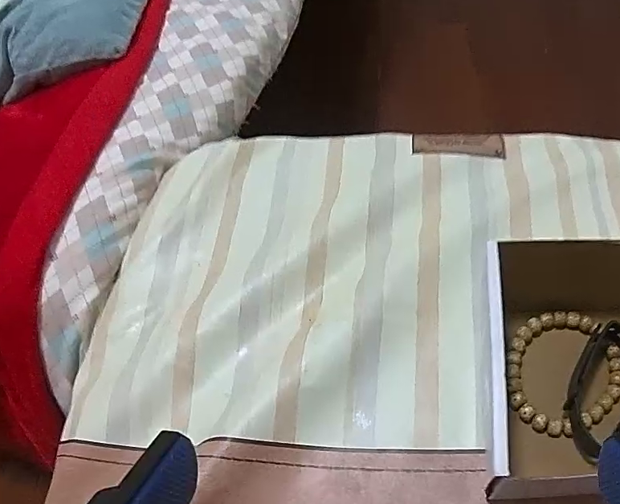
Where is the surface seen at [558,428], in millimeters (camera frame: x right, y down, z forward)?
(132, 95, 229)

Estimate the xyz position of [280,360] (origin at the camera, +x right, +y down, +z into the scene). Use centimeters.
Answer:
(-1.9, 6.6, 29.6)

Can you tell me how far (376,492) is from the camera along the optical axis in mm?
242

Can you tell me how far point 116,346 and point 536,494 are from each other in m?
0.29

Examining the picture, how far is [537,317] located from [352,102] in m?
1.01

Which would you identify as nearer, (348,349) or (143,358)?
(348,349)

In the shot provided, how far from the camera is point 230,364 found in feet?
1.00

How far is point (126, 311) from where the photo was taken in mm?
354

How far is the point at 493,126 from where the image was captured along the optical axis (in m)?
1.05

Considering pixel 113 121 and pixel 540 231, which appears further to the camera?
pixel 113 121

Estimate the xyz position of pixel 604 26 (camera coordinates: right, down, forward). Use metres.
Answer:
(0.897, -0.749, 1.249)

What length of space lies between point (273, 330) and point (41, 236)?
0.708ft

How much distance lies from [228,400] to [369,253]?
13.4cm

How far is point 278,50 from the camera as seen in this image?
0.63 metres

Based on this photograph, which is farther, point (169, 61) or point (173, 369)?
point (169, 61)

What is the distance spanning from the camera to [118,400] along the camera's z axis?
0.31m

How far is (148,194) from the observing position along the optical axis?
1.423 feet

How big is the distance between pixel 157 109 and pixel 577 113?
973mm

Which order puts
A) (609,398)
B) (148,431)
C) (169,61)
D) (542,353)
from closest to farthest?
(609,398) → (542,353) → (148,431) → (169,61)

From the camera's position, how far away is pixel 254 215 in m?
0.38

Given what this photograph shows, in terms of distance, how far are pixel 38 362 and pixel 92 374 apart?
61mm

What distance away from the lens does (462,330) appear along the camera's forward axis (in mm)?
285

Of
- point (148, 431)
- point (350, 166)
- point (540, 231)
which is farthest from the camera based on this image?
point (350, 166)
